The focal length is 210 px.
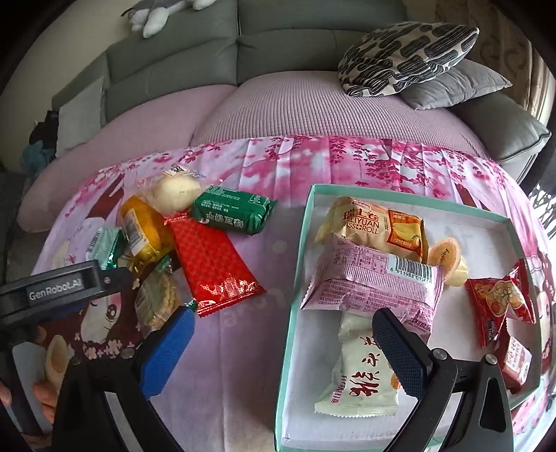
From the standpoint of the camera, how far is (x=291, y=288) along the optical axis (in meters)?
0.18

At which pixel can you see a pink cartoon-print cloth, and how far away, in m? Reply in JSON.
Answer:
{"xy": [243, 347], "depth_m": 0.154}

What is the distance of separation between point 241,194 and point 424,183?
23.9cm

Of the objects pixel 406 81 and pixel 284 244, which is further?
pixel 406 81

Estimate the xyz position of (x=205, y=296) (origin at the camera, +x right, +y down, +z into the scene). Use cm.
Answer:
(-5.9, 3.9, 15.5)

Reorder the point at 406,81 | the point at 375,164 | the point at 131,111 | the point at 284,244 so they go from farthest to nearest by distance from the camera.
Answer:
the point at 131,111
the point at 406,81
the point at 375,164
the point at 284,244

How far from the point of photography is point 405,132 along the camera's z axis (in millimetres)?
314

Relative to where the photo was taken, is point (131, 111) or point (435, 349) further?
point (131, 111)

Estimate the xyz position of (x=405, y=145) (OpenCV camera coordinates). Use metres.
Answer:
(0.210, -0.171, 0.292)

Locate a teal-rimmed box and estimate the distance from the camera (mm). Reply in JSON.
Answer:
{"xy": [298, 279], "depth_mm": 158}

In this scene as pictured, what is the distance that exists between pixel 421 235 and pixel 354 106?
0.34 meters

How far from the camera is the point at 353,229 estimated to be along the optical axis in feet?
0.54

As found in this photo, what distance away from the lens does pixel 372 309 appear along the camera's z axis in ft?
0.41

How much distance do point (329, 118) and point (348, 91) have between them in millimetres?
132

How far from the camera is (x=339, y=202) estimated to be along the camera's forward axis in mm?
196

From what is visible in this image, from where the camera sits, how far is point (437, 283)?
0.12m

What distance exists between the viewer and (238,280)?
0.17 metres

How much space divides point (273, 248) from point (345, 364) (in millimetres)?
121

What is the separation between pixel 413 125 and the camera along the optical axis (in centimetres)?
32.2

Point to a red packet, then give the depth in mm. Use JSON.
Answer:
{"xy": [212, 267], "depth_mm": 174}
